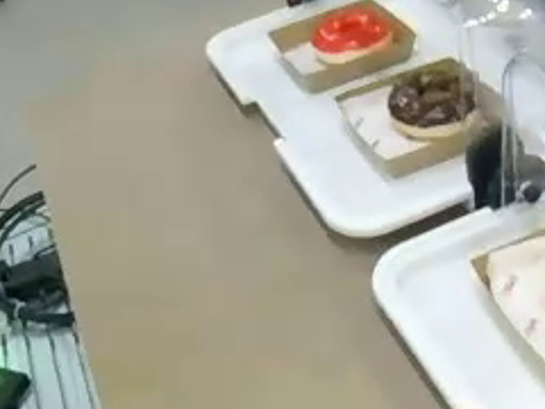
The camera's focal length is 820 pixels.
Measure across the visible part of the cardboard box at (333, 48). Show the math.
Real size ≈ 14.9 cm
Opposite edges: (287, 65), (405, 23)
Size in pixels = √((405 − 287)² + (65 − 23)²) = 125 px
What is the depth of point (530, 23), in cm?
58.5
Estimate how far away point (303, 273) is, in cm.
71.4
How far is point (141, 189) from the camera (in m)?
0.872
